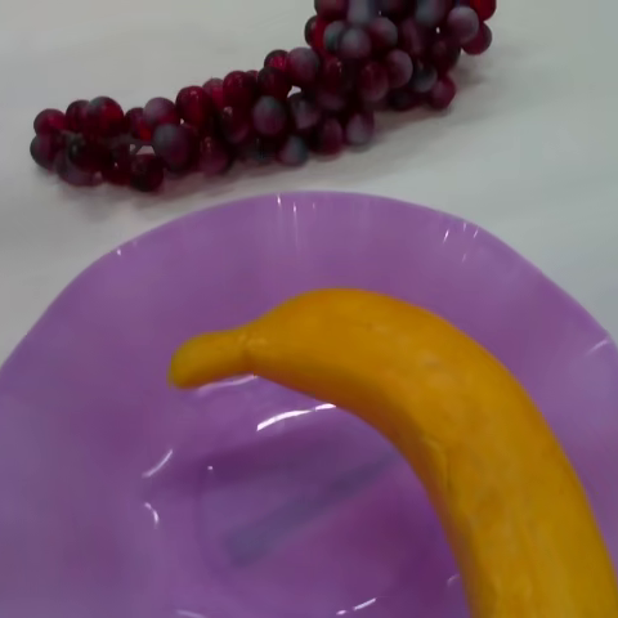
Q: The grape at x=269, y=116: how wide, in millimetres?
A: 17 mm.
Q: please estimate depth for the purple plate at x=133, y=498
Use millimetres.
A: 282 mm.
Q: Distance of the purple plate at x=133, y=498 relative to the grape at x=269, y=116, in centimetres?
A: 20.8 cm.
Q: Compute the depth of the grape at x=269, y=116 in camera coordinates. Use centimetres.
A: 40.1 cm.
